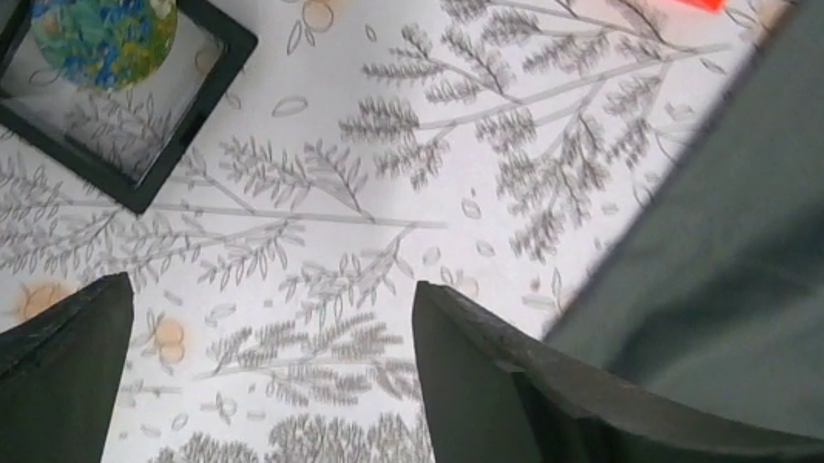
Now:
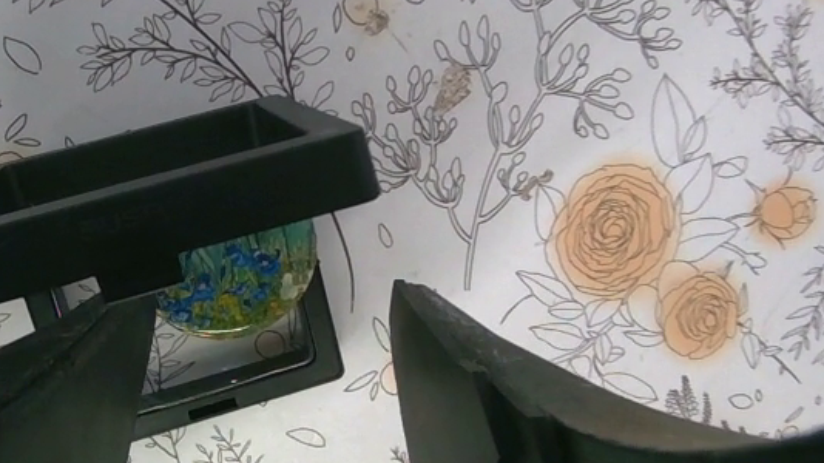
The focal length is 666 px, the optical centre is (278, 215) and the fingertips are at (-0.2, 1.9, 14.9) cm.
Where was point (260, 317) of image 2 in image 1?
[158, 42]
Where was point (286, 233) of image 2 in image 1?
out of view
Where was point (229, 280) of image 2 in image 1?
[118, 33]
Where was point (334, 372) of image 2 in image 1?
[251, 46]
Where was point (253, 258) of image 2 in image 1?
[122, 6]
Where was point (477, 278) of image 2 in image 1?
out of view
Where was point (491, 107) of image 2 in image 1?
out of view
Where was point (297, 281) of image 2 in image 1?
out of view
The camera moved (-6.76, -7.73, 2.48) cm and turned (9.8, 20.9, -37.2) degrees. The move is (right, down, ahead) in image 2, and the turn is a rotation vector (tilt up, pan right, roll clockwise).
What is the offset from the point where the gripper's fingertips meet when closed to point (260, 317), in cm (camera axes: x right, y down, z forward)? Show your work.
In image 1: (158, 42)
Lens distortion: small
Corrected for the turn = (158, 42) rotated by (-9.8, -20.9, 37.2) degrees = (16, 22)
Disparity in y = 22 - 317 = -295 px
Pixels from centre = 22 - 215 = -193 px
Depth = (focal length * move down - pixels from centre * move ahead) / disparity = (666 * (-7.73) - (-193) * 2.48) / (-295) = (-5148.18 - (-478.64)) / (-295) = -4669.54 / (-295) = 15.8 cm
Right of the camera = (x - centre x) * depth / focal length = (260 - 278) * 15.8 / 666 = -0.4 cm
Down from the camera = (y - centre y) * depth / focal length = (317 - 215) * 15.8 / 666 = 2.4 cm
From the fingertips = (right, down, depth) - fingertips = (-0.4, 2.4, 15.8) - (-0.2, 1.9, 14.9) = (-0.2, 0.5, 0.9) cm
If I closed now, would that point be between the fingertips? maybe
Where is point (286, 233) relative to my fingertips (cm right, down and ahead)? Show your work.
In image 1: out of view, so can't triangulate
Depth ~ 15.7 cm
Right of the camera = (x - centre x) * depth / focal length = (286 - 278) * 15.7 / 666 = 0.2 cm
Down from the camera = (y - centre y) * depth / focal length = (233 - 215) * 15.7 / 666 = 0.4 cm
From the fingertips = (right, down, depth) - fingertips = (0.2, 0.4, 15.7) - (-0.2, 1.9, 14.9) = (0.4, -1.5, 0.8) cm
If I closed now, would that point be between the fingertips? no
